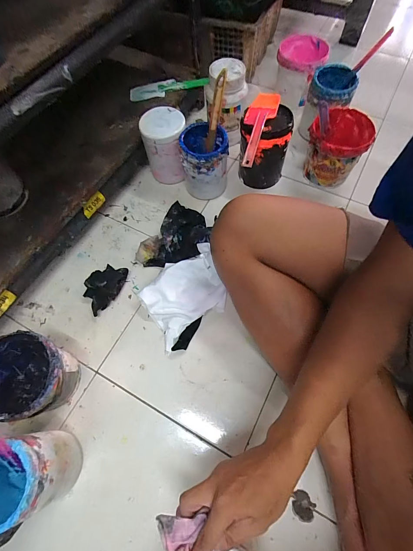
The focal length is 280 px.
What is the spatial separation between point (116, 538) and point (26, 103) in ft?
2.194

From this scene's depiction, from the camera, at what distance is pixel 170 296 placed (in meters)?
0.554

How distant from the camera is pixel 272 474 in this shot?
30.8cm

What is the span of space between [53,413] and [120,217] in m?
0.432

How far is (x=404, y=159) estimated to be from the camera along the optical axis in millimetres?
267

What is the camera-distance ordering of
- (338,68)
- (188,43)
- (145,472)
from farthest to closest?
(188,43) → (338,68) → (145,472)

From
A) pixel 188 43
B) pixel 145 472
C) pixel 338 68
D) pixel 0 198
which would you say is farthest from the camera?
pixel 188 43

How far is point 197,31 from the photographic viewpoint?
672 millimetres

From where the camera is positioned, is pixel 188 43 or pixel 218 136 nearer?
pixel 218 136

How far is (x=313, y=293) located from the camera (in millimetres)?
402

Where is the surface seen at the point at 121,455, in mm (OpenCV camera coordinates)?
(-143, 305, 474)

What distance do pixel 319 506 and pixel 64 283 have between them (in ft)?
2.026

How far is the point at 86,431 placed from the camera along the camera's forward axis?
49.2cm

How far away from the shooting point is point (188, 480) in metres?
0.452

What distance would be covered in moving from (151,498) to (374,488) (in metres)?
0.325

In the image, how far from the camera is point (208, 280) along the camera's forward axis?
1.904ft

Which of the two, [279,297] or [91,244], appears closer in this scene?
[279,297]

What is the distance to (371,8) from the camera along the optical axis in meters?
0.852

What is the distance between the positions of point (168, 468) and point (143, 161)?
2.169 ft

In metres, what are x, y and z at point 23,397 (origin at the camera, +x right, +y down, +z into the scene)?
(-0.321, 0.214, 0.492)

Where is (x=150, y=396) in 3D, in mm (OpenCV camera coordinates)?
(-101, 220, 509)

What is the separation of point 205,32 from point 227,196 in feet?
1.304

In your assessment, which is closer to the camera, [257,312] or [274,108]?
[257,312]
